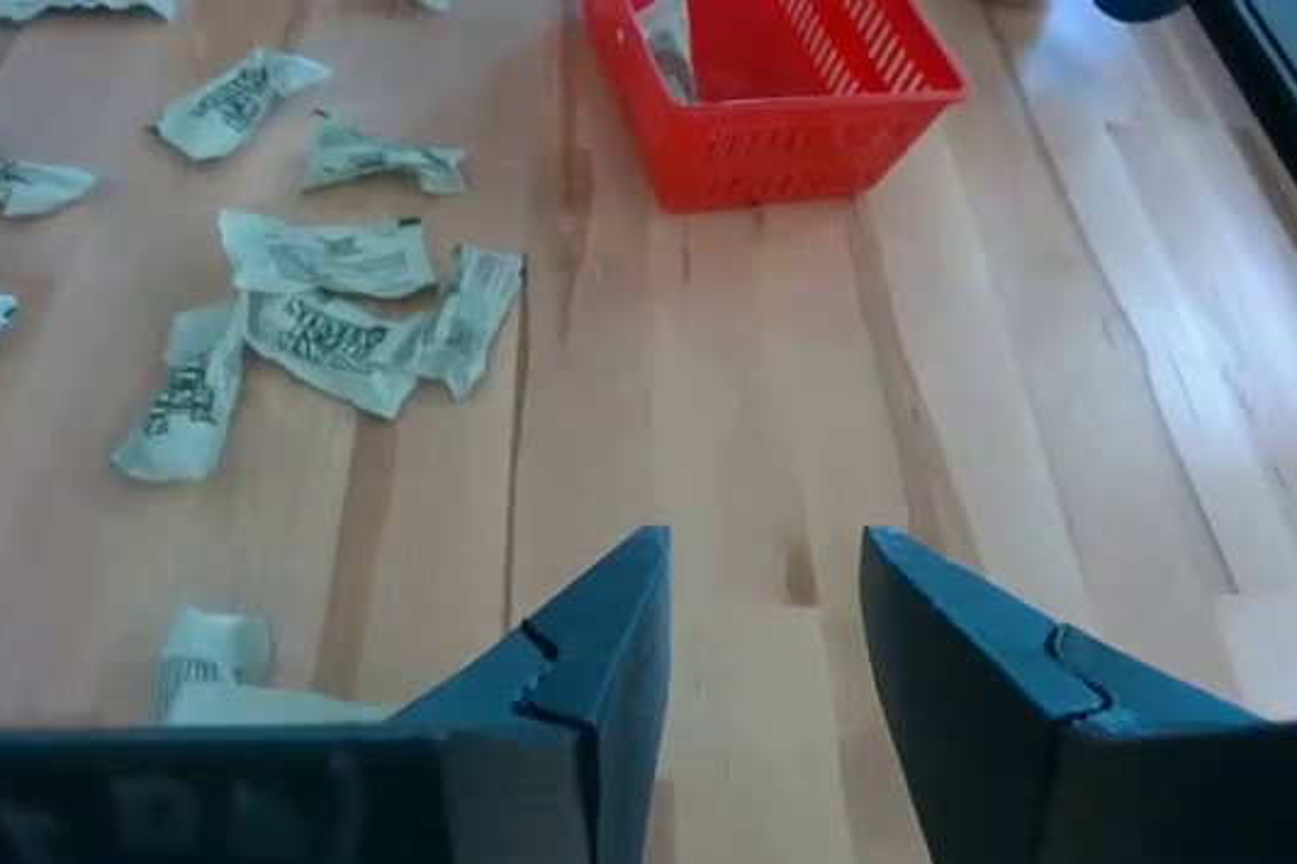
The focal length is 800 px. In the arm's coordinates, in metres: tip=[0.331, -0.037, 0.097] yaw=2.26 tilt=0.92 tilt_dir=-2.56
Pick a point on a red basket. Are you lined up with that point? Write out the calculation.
Red basket: pixel (828, 74)
Spot straight below the gripper: (684, 732)
Offset right in the picture: about 0.052 m
Offset up in the picture: about 0.259 m
Picture right, in the arm's axes = (cos(yaw), sin(yaw)) = (cos(2.26), sin(2.26)) = (-0.636, 0.772)
Picture up, in the arm's axes = (-sin(yaw), cos(yaw)) = (-0.772, -0.636)
Move = offset right * picture right + offset up * picture up = 0.052 * (-0.636, 0.772) + 0.259 * (-0.772, -0.636) = (-0.233, -0.125) m
Target = tip + move = (0.331, -0.037) + (-0.233, -0.125) = (0.098, -0.162) m
Length of the move = sqrt((-0.233)^2 + (-0.125)^2) = 0.264 m
Lined up (within 0.02 m)? 0.264 >= 0.02, so no
